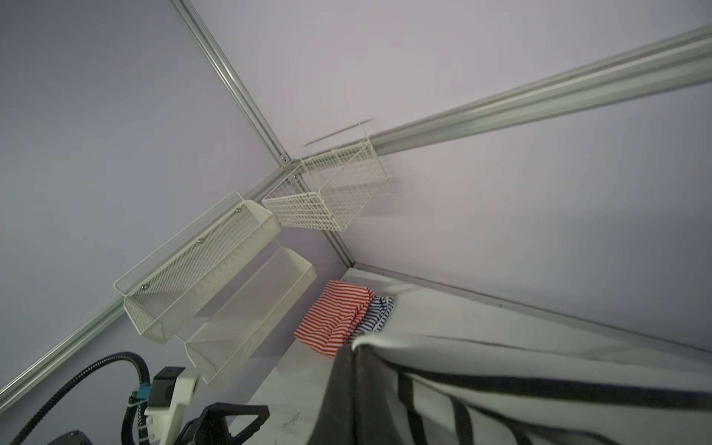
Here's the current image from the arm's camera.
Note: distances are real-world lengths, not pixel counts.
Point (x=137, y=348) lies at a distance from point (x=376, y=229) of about 618 millimeters.
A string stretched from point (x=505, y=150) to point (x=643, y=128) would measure 126 millimeters.
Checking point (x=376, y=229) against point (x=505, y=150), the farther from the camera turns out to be point (x=376, y=229).
